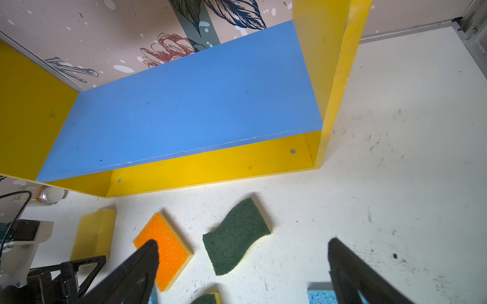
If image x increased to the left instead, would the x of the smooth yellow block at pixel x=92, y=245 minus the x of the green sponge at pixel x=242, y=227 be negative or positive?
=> Positive.
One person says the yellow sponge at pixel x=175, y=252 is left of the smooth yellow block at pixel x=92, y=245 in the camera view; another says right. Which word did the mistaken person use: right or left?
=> Left.
